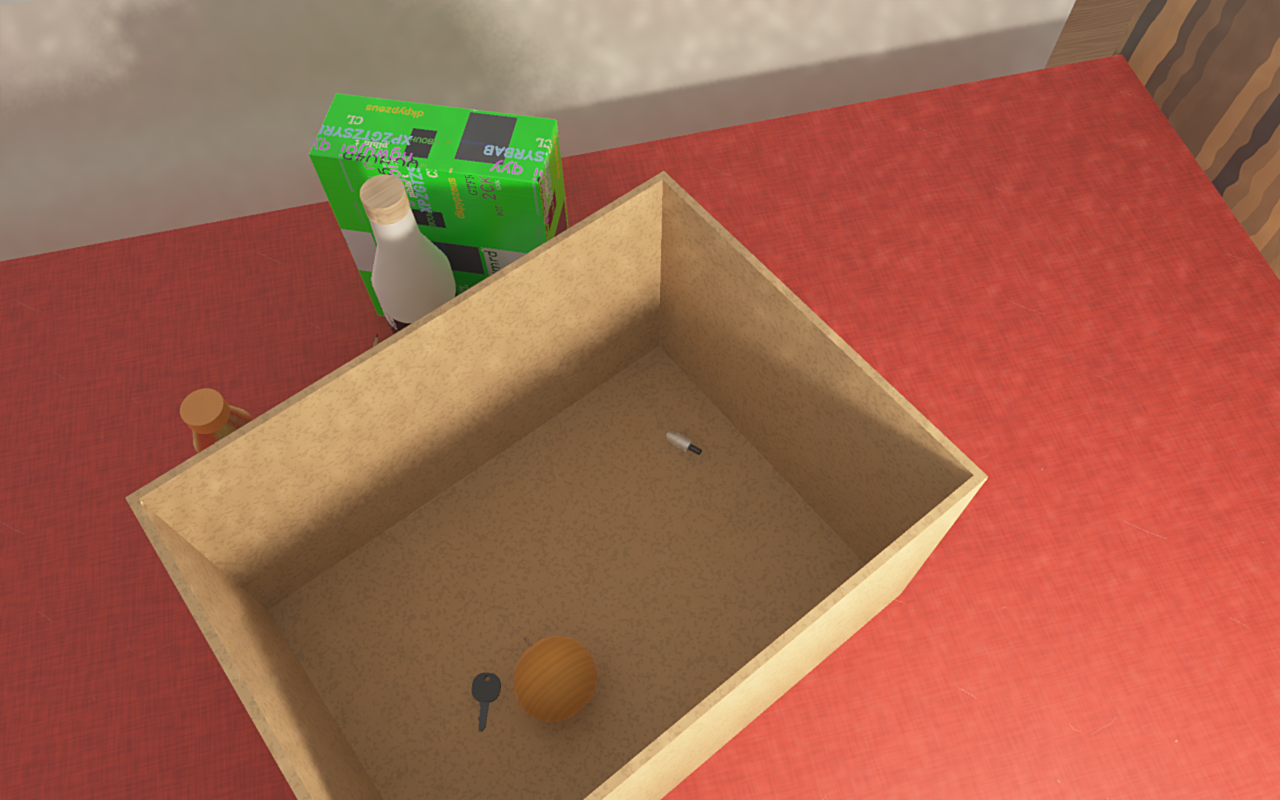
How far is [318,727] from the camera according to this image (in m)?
0.621

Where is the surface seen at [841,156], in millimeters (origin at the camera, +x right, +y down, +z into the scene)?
(204, -246, 973)

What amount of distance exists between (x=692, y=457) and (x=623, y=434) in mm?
62

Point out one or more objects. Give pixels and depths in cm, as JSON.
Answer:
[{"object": "key", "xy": [485, 694], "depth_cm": 70.9}, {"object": "box", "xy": [448, 179], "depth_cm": 69.8}]

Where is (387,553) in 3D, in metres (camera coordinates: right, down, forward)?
(-0.201, 0.122, 0.767)

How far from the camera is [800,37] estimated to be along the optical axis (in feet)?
3.539

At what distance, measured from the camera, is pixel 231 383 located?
847 millimetres

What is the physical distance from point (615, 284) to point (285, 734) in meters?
0.385

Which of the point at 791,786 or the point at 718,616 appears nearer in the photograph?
the point at 791,786

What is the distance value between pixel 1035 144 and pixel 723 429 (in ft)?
1.530

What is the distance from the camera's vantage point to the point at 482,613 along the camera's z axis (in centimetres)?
74.3

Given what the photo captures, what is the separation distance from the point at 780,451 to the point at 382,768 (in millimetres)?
380

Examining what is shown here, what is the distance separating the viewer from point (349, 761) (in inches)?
25.51

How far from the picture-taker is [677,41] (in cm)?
104.2

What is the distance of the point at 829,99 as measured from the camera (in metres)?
1.175

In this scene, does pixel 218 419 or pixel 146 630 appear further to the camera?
pixel 146 630

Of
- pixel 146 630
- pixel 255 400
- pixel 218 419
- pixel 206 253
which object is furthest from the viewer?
pixel 206 253

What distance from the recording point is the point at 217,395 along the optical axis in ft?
2.244
